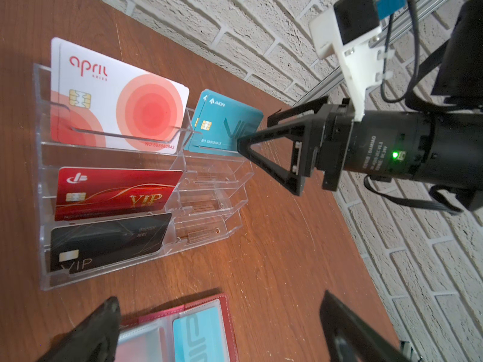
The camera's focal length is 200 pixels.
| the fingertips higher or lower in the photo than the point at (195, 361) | higher |
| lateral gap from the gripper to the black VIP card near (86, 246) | 95 mm to the left |
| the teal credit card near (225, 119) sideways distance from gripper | 7 mm to the right |
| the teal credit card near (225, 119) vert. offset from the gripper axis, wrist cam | 54 mm up |
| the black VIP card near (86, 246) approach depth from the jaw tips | 53 mm |
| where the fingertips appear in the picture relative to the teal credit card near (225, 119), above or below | below |
